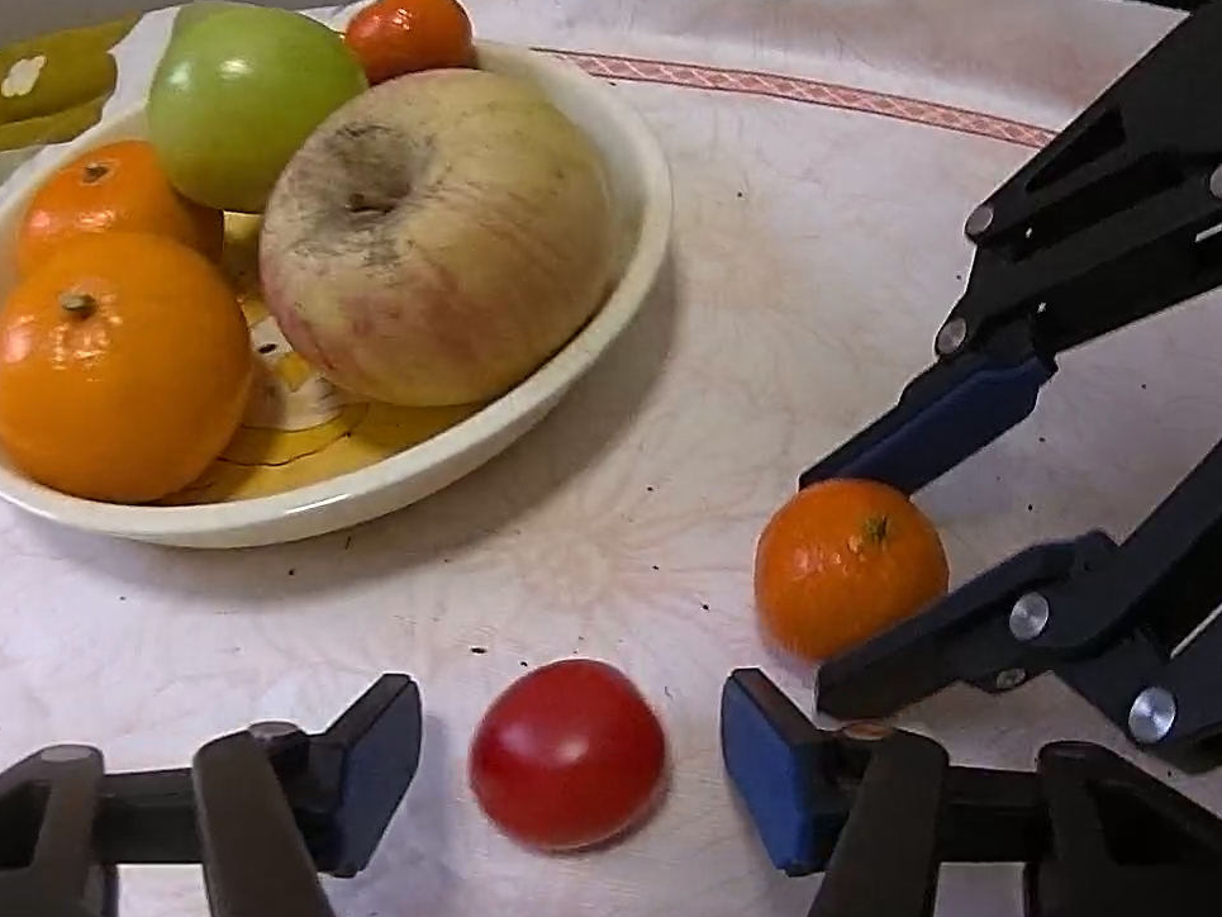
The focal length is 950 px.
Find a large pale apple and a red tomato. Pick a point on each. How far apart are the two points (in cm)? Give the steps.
Large pale apple: at (437, 234), depth ≈ 16.3 cm
Red tomato: at (565, 754), depth ≈ 14.4 cm
Gap in the image plane ≈ 8.9 cm
Depth gap = 16.3 − 14.4 = 1.9 cm
Distance = √(gap in the image plane² + depth gap²) = √(8.9² + 1.9²) = 9.1 cm
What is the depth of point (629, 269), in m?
0.201
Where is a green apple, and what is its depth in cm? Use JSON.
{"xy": [250, 105], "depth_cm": 19.2}
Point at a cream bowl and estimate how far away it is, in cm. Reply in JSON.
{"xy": [589, 351], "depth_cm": 18.4}
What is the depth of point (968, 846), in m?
0.102
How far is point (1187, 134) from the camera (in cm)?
13.3
